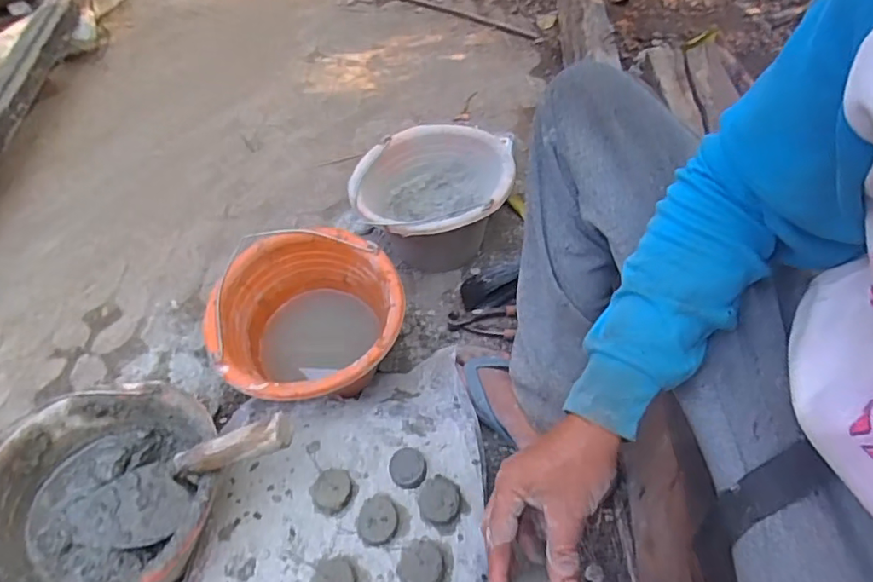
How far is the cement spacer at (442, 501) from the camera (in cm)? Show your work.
Opposite edges: (439, 474), (439, 527)
Real size ≈ 6.1 cm
Size in the image = 527 - 474 = 53 px
Focal length ≈ 550 px
Depth = focal length * real size / size in the image = 550 * 6.1 / 53 = 63.3 cm
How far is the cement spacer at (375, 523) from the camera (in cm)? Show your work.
Opposite edges: (378, 494), (378, 546)
Real size ≈ 6.0 cm
Size in the image = 546 - 494 = 52 px
Depth = focal length * real size / size in the image = 550 * 6.0 / 52 = 63.5 cm
